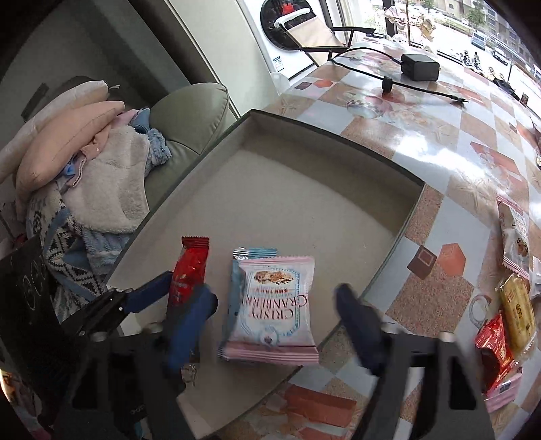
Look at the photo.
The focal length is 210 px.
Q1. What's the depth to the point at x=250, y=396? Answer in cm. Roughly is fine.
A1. 13

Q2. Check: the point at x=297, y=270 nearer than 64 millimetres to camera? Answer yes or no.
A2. no

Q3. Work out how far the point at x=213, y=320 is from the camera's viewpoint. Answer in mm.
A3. 172

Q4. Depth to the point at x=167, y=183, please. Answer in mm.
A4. 485

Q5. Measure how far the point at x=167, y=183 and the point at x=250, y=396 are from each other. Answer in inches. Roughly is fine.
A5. 20

